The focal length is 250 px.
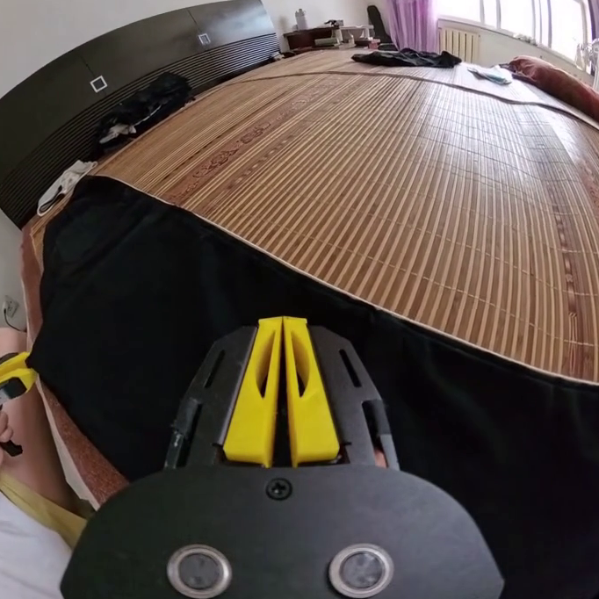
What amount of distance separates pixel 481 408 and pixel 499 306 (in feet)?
0.404

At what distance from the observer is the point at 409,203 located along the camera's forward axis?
33.5cm

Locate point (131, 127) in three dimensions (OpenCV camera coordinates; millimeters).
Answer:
(-807, -835, 850)

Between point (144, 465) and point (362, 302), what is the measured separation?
0.956 feet

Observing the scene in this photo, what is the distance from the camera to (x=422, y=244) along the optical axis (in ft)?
0.958

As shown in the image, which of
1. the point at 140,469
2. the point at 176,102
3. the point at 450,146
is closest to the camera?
the point at 140,469

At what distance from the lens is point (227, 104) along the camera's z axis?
32.88 inches

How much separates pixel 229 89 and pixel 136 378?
1.464m

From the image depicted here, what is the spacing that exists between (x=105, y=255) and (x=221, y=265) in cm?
28.7

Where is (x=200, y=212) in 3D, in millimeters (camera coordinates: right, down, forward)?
(-179, -157, 410)

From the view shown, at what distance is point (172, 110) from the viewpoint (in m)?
0.978

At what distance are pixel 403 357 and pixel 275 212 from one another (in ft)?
0.923

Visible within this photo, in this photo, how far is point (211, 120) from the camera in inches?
28.95

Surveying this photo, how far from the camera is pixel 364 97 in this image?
59.7cm

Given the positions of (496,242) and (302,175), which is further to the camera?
(302,175)

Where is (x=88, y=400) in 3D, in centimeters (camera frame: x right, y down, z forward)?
(-27.8, 13.8, 23.8)

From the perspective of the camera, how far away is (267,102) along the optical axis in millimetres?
724

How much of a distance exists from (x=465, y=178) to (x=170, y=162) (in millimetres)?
735

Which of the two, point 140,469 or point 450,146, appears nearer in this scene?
point 140,469

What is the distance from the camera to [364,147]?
44.1 centimetres

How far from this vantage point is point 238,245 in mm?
332

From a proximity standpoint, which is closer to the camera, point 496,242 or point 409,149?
point 496,242

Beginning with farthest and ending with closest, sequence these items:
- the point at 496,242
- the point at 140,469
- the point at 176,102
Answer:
the point at 176,102 > the point at 496,242 > the point at 140,469
